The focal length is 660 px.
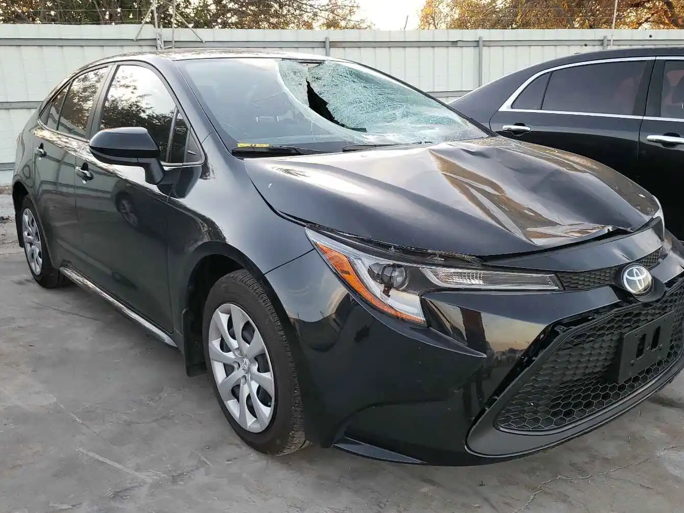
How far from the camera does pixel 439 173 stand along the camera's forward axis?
2.34 meters

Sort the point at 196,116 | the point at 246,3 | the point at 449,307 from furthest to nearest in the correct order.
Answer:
1. the point at 246,3
2. the point at 196,116
3. the point at 449,307

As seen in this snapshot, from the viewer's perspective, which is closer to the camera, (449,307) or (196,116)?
(449,307)

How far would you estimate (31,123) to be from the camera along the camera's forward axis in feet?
14.5

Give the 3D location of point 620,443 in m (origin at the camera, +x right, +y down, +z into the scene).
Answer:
(1.04, 0.70, 2.42)

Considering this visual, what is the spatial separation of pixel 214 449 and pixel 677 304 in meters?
1.74

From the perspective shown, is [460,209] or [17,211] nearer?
[460,209]

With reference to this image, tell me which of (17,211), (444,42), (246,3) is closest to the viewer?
(17,211)

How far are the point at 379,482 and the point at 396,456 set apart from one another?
1.28 feet

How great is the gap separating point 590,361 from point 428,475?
73 centimetres

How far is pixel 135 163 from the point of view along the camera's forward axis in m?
2.69

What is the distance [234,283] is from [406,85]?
70.4 inches

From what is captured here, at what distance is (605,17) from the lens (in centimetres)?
1872

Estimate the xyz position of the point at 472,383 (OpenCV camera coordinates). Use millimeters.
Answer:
(361, 353, 1806)

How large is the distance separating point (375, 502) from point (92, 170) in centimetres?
212

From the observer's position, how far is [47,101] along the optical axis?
4.30 m

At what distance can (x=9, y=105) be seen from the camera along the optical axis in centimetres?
909

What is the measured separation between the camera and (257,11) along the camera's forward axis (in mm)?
19371

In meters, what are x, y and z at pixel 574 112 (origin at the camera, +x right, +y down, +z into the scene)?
(1.56, -0.97, 4.37)

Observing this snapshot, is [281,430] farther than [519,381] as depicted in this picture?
Yes

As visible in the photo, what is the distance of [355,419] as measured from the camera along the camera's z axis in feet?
6.43

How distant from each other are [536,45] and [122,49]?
6.55 m

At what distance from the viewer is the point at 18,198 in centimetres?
457
